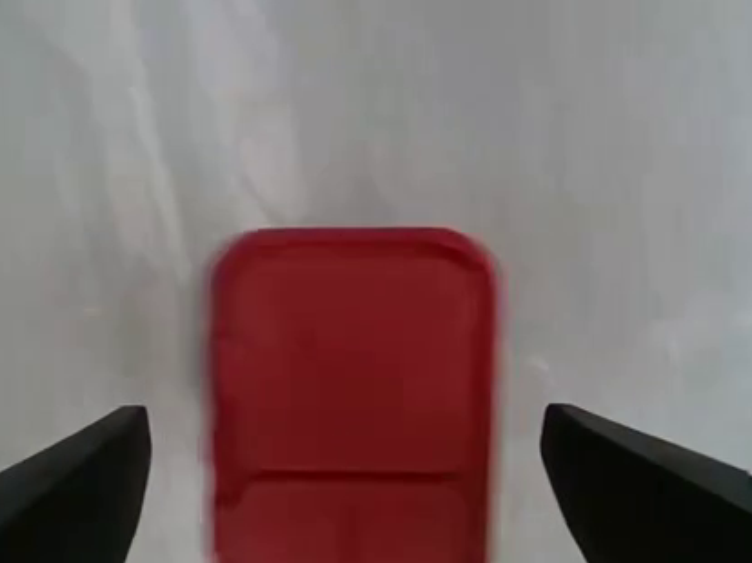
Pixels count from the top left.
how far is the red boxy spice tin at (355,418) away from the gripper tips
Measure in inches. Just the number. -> 0.2
